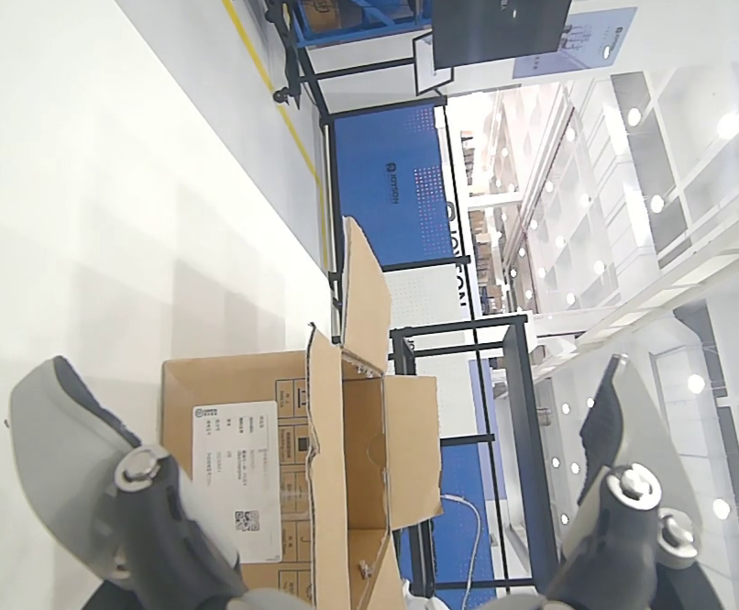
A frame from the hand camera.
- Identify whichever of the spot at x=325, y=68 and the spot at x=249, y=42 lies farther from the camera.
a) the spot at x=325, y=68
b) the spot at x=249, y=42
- a) the spot at x=325, y=68
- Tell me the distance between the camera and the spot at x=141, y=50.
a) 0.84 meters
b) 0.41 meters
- b) 0.41 meters
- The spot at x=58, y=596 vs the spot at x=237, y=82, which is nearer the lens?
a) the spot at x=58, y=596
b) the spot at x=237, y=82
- a) the spot at x=58, y=596
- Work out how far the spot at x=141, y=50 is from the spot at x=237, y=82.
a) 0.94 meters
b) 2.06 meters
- b) 2.06 meters
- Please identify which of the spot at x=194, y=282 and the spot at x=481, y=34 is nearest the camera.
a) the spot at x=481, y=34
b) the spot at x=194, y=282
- b) the spot at x=194, y=282
